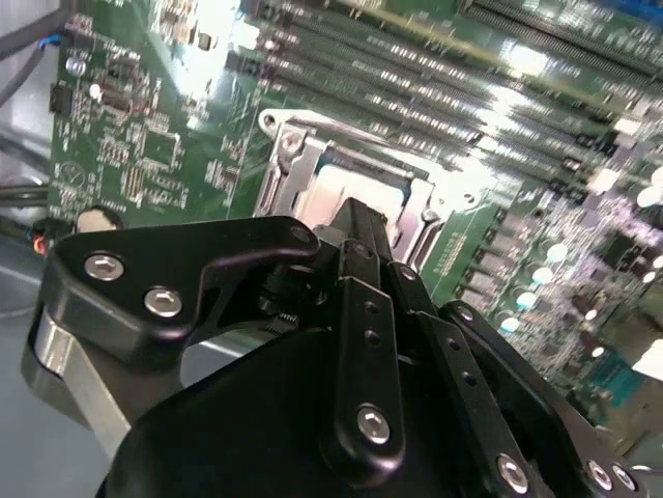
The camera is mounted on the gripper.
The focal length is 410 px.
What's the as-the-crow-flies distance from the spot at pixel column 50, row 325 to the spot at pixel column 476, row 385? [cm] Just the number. 8.3
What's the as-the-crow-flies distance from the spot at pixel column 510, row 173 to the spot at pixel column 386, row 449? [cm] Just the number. 15.0
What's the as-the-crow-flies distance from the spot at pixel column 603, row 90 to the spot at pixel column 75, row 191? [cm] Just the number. 24.4
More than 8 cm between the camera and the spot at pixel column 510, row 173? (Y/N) Y
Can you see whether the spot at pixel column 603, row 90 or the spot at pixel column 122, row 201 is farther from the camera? spot at pixel column 122, row 201
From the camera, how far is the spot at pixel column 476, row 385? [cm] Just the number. 8.6
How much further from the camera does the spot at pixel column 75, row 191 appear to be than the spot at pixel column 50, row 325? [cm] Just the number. 13.3
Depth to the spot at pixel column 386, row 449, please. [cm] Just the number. 6.2
